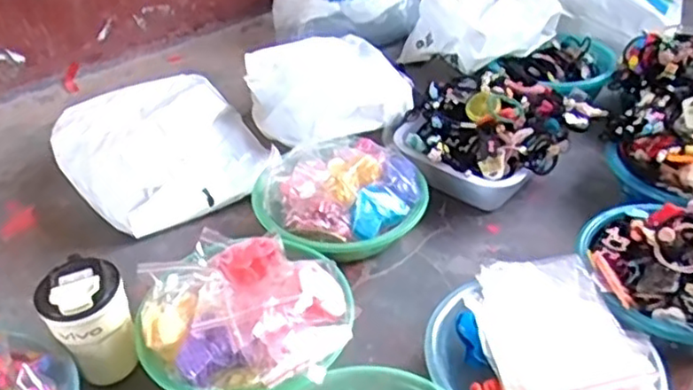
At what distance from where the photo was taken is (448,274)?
89.6 centimetres

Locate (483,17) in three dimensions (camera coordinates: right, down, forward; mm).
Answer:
(252, -327, 1207)

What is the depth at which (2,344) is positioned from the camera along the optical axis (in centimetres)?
68.6

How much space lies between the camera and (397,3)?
1.42 m

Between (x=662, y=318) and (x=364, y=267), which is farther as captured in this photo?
(x=364, y=267)

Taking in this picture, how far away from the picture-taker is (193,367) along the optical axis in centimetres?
67.5

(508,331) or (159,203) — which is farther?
(159,203)

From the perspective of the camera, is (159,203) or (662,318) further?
(159,203)

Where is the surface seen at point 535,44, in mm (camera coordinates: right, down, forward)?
(359, -285, 1247)

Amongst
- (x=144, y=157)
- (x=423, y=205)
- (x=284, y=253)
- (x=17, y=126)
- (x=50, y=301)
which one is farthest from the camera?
(x=17, y=126)

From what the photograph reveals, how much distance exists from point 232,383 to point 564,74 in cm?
83.1

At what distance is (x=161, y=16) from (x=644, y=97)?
99.1 cm

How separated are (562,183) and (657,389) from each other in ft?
1.48

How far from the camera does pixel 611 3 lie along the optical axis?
1.28 m

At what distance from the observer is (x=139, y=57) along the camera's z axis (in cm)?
142.9

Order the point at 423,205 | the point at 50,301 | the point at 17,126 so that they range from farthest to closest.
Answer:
the point at 17,126, the point at 423,205, the point at 50,301

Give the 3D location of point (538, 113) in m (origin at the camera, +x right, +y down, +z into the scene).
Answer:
(0.289, -0.124, 0.989)

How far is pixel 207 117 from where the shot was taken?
3.682ft

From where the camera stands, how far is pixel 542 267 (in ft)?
2.58

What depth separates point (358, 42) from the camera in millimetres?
1241

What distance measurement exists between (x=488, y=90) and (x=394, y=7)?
0.50m

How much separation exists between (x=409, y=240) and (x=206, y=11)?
859 millimetres

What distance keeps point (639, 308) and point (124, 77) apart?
3.681 ft
